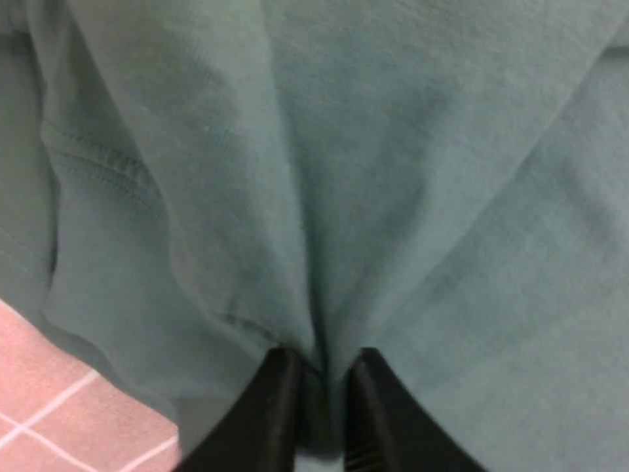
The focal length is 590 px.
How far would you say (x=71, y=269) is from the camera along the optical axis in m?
0.16

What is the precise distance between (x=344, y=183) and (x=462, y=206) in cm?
2.9

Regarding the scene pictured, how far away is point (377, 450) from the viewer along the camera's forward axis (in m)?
0.08

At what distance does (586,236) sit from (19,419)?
0.611 feet

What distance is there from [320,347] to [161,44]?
0.203ft

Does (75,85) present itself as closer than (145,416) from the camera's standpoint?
Yes

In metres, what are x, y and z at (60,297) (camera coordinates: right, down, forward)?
(-0.070, 0.017, 0.164)

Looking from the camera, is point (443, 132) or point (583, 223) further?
point (583, 223)

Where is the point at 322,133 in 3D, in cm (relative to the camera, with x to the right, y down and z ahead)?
(0.2, -2.1, 12.0)

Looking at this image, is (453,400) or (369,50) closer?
(369,50)

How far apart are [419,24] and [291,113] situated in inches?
1.18

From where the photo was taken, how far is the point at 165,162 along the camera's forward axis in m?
0.11

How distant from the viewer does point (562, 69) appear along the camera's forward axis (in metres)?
0.12

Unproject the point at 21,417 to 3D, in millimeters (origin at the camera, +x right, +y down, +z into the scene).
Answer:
(-99, 61, 199)

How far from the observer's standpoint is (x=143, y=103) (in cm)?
10.8

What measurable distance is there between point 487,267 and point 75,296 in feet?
0.37

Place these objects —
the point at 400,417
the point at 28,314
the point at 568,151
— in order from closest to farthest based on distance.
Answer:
the point at 400,417
the point at 568,151
the point at 28,314

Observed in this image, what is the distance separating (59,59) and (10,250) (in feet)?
0.20

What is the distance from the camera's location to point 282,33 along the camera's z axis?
115 mm

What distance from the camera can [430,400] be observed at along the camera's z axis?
0.612ft

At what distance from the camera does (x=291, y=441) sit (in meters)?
0.09

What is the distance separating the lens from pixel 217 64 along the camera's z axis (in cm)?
10.4

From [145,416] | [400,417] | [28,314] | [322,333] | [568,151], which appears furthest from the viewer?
[145,416]
